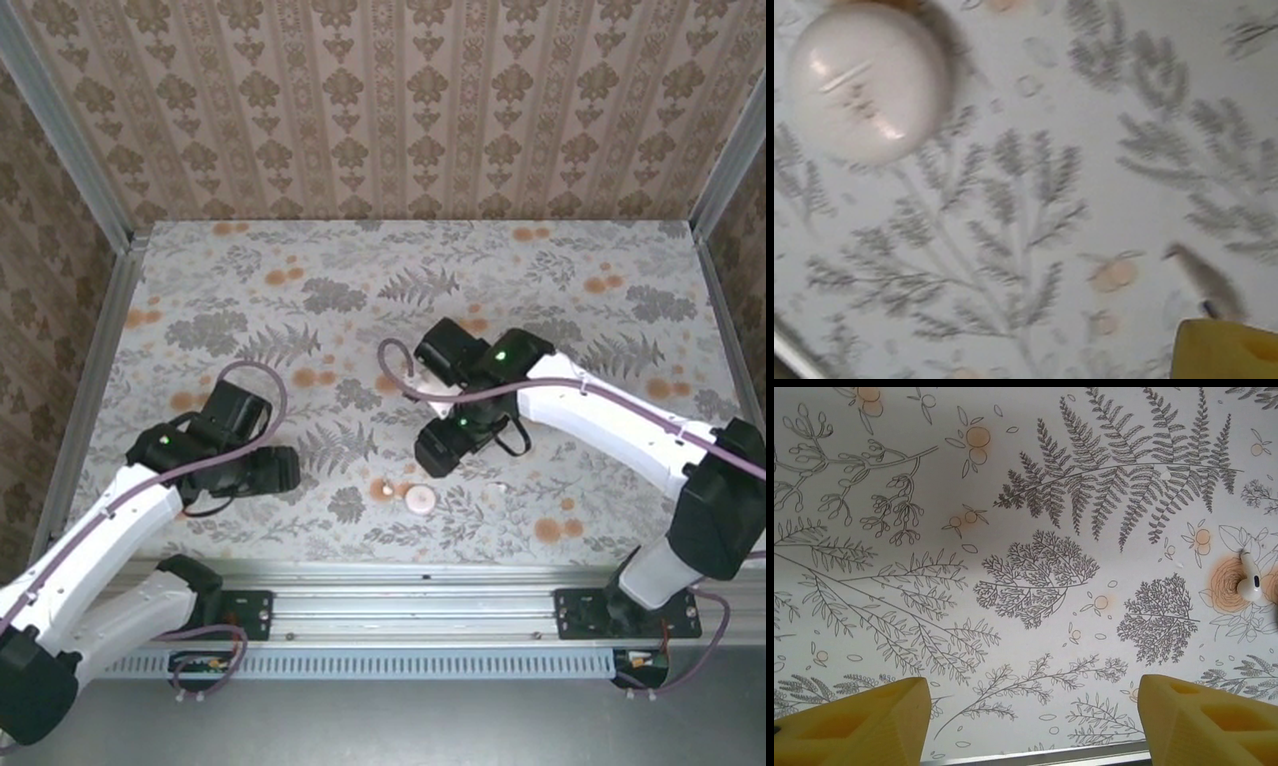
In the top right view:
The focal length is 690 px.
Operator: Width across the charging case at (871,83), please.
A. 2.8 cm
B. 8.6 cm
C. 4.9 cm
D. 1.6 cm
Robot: C
